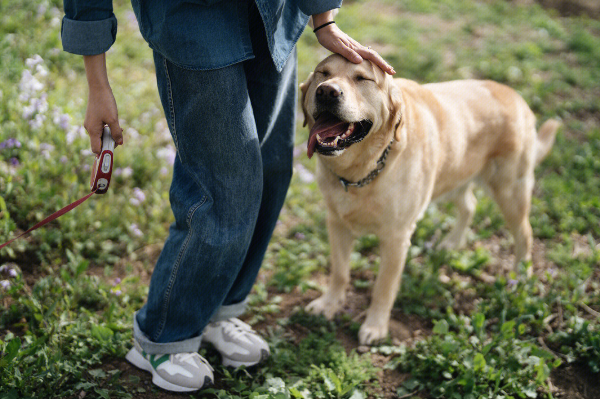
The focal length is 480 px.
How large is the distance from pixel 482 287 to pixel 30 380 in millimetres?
2484

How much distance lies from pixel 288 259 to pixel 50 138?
1759mm

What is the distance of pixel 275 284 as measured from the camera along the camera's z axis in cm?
291

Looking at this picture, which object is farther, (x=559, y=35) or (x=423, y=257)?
(x=559, y=35)

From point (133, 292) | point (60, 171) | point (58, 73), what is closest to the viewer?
point (133, 292)

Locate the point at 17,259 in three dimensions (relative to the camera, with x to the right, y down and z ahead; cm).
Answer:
(-151, 32, 259)

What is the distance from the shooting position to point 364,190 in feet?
7.63

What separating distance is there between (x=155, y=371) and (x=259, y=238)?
718mm

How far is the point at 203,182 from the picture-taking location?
174cm

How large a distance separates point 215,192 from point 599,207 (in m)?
3.29

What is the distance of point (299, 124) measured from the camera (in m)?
4.41

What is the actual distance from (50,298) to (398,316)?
1.85m

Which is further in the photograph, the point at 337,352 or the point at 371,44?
the point at 371,44

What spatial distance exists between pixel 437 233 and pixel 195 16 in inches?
100

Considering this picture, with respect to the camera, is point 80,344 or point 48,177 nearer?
point 80,344

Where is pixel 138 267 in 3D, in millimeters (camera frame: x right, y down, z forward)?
(-947, 401, 2836)

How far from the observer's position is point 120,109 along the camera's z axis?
3.74 m

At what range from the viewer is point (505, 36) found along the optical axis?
6637 mm

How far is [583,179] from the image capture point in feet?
13.5

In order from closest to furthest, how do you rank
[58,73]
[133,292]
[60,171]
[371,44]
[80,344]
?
[80,344] → [133,292] → [60,171] → [58,73] → [371,44]

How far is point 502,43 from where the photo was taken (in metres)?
6.35

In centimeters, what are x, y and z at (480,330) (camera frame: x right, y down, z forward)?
(91, 66, 242)

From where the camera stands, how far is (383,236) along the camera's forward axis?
8.07 feet
